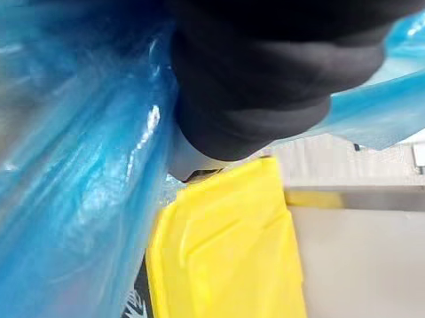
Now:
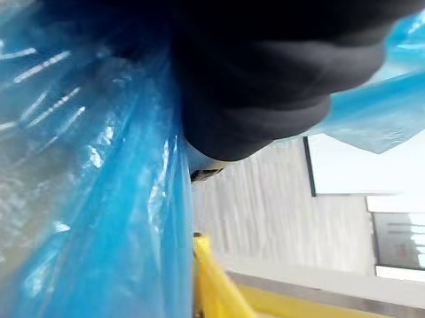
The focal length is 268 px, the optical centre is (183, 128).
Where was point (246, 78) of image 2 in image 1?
on the gripper
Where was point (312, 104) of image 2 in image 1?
on the gripper
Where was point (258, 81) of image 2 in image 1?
on the gripper
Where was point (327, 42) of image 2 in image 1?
on the gripper
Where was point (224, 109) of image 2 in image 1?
on the gripper
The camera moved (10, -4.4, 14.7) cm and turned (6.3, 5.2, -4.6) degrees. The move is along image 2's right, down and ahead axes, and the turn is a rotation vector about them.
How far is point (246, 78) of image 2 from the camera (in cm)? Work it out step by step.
Same point in image 1: it moves with the camera, so can't triangulate
Depth by eye ≈ 6.2 cm
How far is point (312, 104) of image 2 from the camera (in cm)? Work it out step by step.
Same point in image 1: it moves with the camera, so can't triangulate
Depth by eye ≈ 6.7 cm
